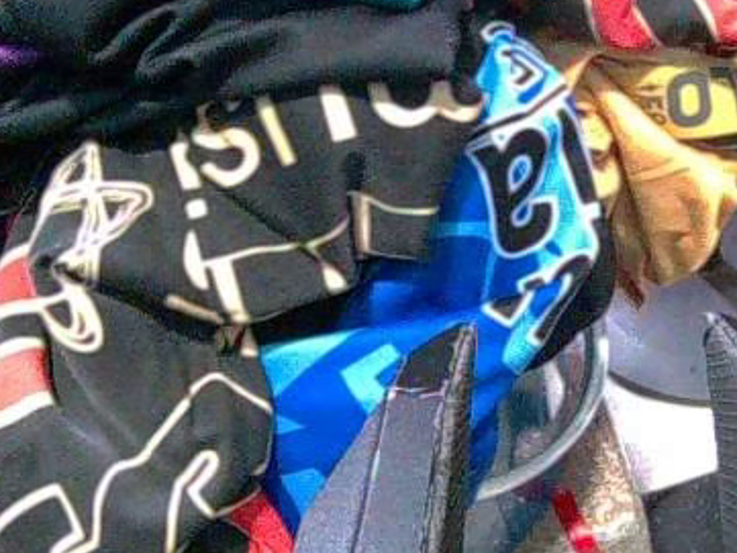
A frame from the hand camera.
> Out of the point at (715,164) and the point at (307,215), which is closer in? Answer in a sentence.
Comparing how far the point at (715,164) and the point at (307,215) are from the camera, the nearer is the point at (307,215).
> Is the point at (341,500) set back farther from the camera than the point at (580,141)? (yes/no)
no
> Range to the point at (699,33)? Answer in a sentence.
The distance from the camera to the point at (699,33) is 28.9 cm.
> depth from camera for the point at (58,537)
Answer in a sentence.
In this image, the depth of the point at (58,537) is roughly 24.9 cm.
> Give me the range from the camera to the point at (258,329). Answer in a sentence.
The point at (258,329) is at a depth of 27.1 cm.
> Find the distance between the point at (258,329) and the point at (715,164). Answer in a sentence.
The real-world distance between the point at (258,329) and the point at (715,164) is approximately 19.0 cm.
